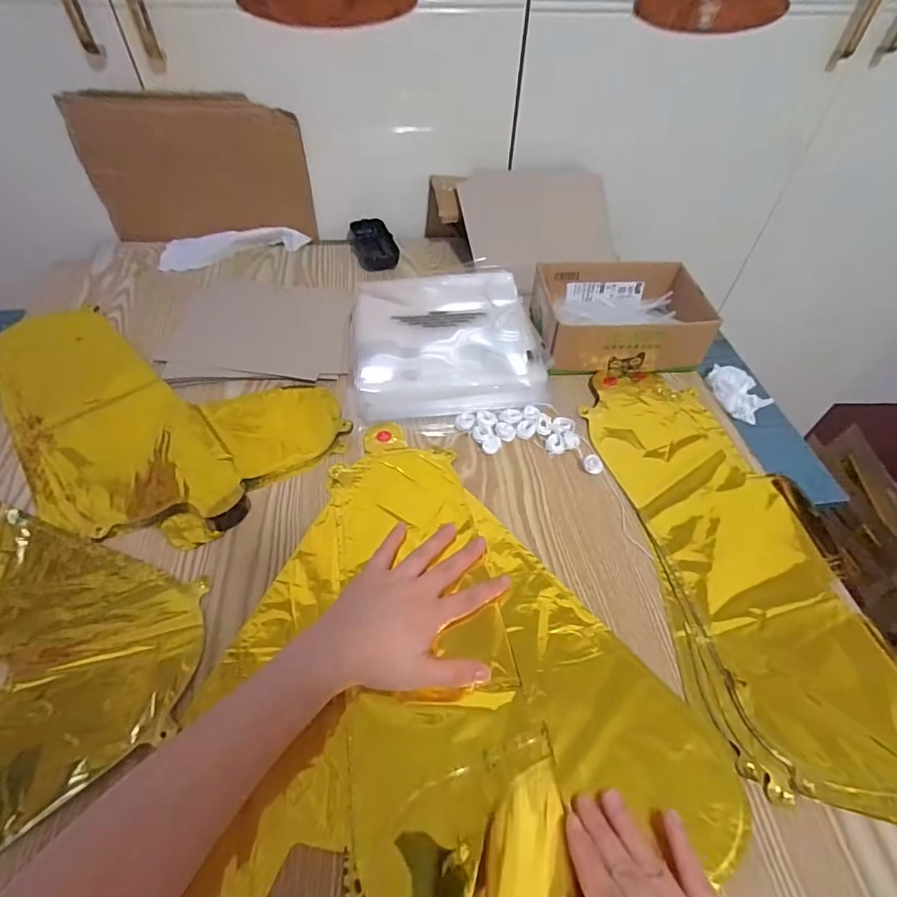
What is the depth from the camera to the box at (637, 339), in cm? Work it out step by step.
Opposite edges: (532, 320), (719, 317)
Physical size across the view ~ 22.4 cm
Apparent size = sqrt((719 - 532)**2 + (320 - 317)**2) = 187 px
Focal length ~ 490 px
Distance = focal length * physical size / apparent size = 490 * 22.4 / 187 = 58.7 cm
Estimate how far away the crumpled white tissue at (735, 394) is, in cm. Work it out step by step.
Opposite edges: (706, 375), (756, 422)
Physical size across the view ~ 7.8 cm
Apparent size = sqrt((756 - 706)**2 + (422 - 375)**2) = 69 px
Distance = focal length * physical size / apparent size = 490 * 7.8 / 69 = 55.4 cm
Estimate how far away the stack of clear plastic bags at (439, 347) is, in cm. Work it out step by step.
Opposite edges: (352, 350), (543, 351)
Physical size across the view ~ 22.9 cm
Apparent size = sqrt((543 - 352)**2 + (351 - 350)**2) = 191 px
Distance = focal length * physical size / apparent size = 490 * 22.9 / 191 = 58.7 cm
